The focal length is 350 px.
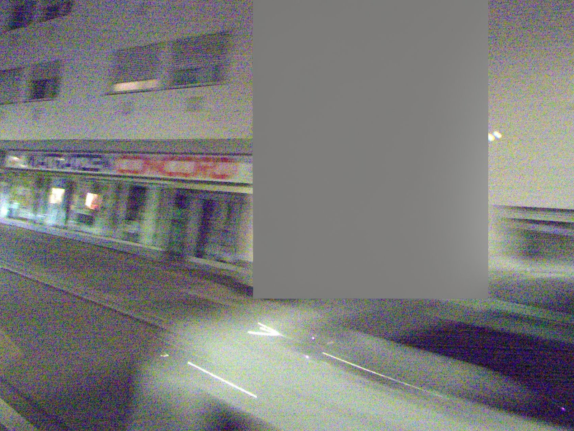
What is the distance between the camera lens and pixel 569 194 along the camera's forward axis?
4895 millimetres

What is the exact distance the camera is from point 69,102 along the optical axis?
1158 cm

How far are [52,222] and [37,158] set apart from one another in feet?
8.64

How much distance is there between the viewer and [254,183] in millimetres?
9557

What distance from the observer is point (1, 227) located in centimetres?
1388

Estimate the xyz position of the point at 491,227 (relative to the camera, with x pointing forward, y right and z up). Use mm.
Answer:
(5331, 3058, -180)

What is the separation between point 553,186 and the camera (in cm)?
501

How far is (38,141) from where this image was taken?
12.3 meters

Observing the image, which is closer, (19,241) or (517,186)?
(517,186)

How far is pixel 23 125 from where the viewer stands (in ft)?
41.6

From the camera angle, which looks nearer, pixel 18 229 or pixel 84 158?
pixel 84 158

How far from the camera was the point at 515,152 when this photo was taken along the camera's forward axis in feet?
17.4

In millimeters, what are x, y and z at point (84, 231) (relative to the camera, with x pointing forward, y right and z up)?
(13599, -7851, -613)

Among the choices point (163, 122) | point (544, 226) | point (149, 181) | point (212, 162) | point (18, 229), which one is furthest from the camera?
point (18, 229)

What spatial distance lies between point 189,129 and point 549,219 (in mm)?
7697

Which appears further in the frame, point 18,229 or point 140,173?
point 18,229

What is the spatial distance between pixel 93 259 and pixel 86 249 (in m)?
2.28

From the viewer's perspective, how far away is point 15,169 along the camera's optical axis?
1526cm

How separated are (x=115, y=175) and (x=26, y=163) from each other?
5.68 m

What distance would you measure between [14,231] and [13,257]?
6349 millimetres

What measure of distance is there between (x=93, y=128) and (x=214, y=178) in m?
4.24

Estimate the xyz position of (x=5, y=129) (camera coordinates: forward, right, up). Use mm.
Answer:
(13226, -10524, 3066)

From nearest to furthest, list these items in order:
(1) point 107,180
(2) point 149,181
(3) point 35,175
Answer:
(2) point 149,181
(1) point 107,180
(3) point 35,175
